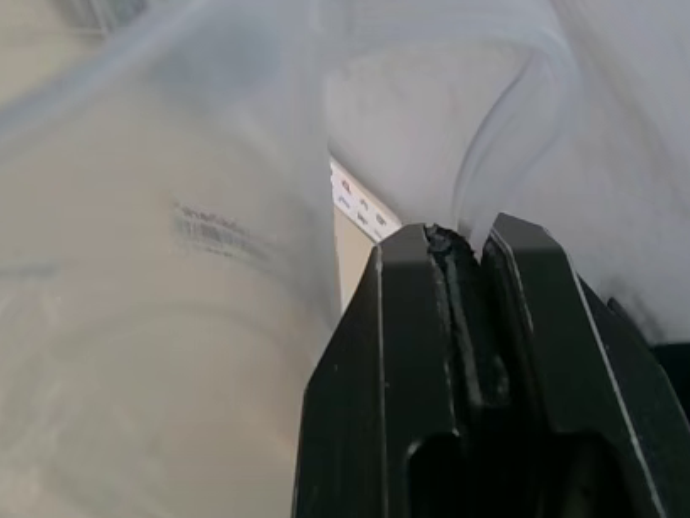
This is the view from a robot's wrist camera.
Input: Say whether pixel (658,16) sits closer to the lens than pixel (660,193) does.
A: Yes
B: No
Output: A
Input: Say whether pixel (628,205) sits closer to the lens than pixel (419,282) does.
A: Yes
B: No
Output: B
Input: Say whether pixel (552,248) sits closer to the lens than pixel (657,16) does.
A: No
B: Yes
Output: B
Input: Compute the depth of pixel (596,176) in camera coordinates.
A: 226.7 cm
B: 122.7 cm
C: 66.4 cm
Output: C
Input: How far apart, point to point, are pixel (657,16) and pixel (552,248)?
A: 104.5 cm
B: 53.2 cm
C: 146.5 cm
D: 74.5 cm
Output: B
